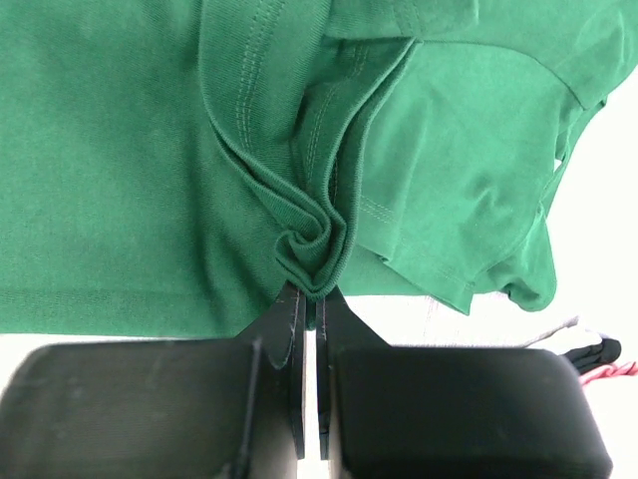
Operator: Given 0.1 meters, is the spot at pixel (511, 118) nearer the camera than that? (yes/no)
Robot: no
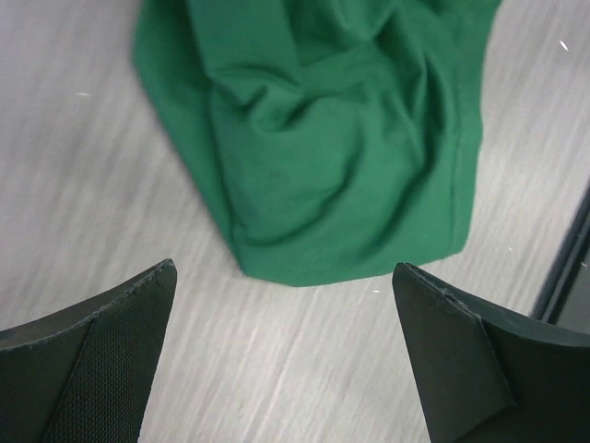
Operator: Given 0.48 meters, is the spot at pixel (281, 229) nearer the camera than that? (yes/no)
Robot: yes
